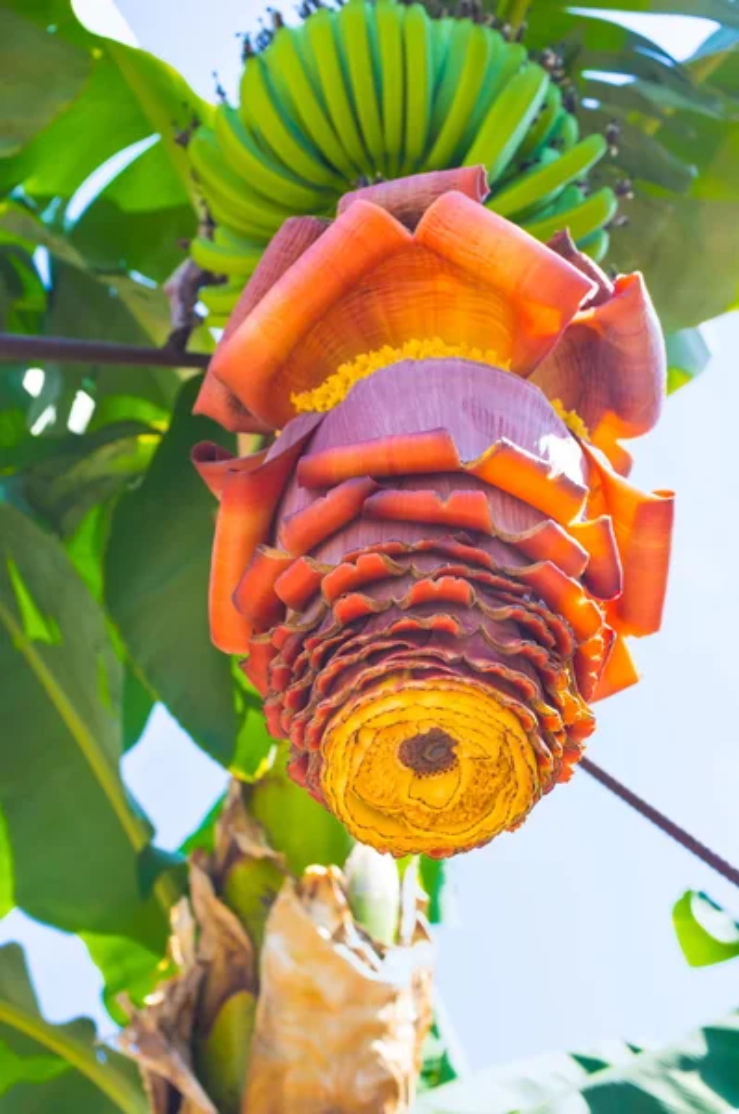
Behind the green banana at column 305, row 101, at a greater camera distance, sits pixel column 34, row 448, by 38 cm.
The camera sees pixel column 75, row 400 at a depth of 144 cm.
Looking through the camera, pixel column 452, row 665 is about 72 cm away.
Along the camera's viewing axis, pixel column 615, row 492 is 81 cm out.
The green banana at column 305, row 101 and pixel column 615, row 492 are 31 cm apart.
